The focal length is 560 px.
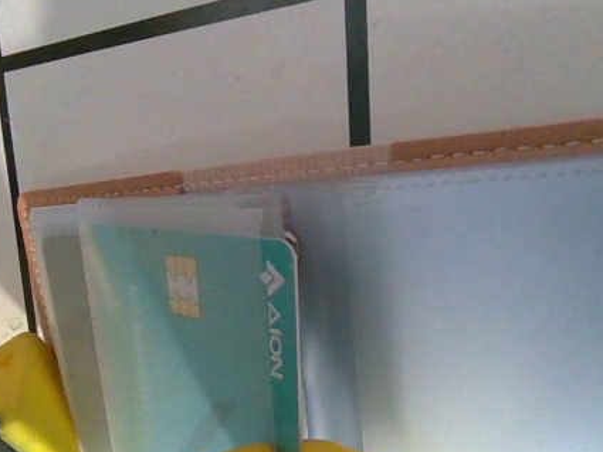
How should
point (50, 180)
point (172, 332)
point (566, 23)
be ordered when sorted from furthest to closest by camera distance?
point (50, 180) → point (172, 332) → point (566, 23)

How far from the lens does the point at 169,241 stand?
11.0 cm

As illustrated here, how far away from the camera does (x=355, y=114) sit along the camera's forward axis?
0.324 feet

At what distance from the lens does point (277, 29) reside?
104 millimetres

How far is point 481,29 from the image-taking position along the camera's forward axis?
0.288 feet

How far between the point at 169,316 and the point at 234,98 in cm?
4.5

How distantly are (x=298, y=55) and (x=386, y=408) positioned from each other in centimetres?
6.5

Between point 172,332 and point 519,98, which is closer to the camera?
point 519,98

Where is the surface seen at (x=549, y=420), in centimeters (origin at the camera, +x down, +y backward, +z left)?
(3.0, -8.5, -3.8)

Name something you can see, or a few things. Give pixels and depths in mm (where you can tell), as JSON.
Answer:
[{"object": "teal card", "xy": [196, 346], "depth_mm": 108}, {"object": "clear pocket", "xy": [90, 346]}]

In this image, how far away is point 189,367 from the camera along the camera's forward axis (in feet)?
0.362

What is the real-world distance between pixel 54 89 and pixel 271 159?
0.209 ft

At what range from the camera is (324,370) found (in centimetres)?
10.2

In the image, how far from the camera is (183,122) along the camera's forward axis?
0.384 ft

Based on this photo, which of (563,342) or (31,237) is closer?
(563,342)

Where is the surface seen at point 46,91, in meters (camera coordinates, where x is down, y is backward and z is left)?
(-0.033, -0.136, 0.063)

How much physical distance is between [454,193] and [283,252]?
2.9 cm

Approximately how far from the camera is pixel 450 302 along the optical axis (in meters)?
0.091
